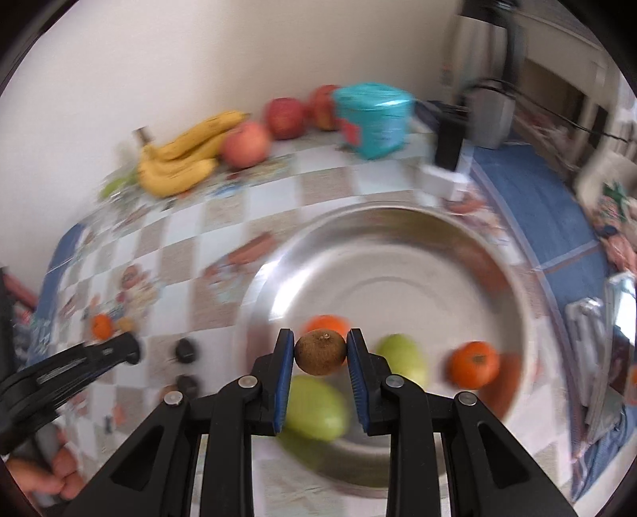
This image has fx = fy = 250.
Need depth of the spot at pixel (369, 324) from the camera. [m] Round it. 0.19 m.
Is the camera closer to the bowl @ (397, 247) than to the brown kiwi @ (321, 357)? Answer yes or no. no
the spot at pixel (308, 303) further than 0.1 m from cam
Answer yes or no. yes
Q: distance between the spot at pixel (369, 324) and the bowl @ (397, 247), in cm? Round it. They're about 8 cm apart.
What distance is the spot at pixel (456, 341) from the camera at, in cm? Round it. Close to 17 cm.
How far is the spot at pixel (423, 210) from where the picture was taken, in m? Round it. I'd say 0.20 m.
